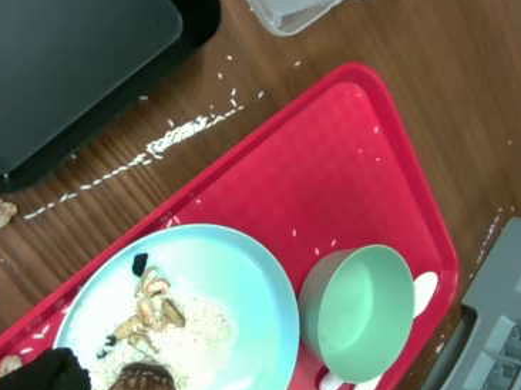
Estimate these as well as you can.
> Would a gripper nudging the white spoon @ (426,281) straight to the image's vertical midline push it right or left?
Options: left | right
left
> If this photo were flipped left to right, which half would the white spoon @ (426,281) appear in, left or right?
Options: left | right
left
